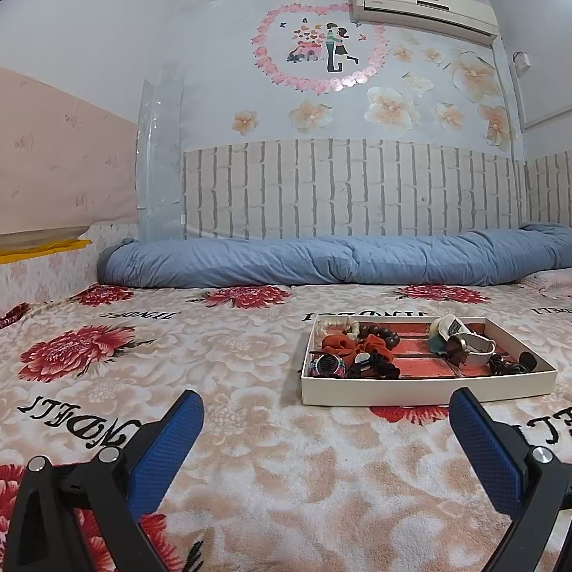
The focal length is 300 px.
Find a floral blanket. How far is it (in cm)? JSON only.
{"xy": [296, 515], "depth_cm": 17.2}
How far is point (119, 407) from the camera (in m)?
0.27
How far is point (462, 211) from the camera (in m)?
1.35
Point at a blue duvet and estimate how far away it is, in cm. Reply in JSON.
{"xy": [479, 256], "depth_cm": 96.2}
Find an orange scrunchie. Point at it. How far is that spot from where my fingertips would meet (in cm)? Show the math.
Where the fingertips would meet: pixel (323, 386), depth ≈ 13.1 cm
Orange scrunchie: pixel (342, 346), depth ≈ 41.3 cm
Ahead = object depth − fingertip depth = 41.3 − 13.1 = 28.2 cm
Right of the fingertips ≈ 2.5 cm
Down from the fingertips ≈ 1.8 cm
Distance = √(ahead² + right² + down²) = √(28.2² + 2.5² + 1.8²) = 28.4 cm
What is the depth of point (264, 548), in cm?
13.9
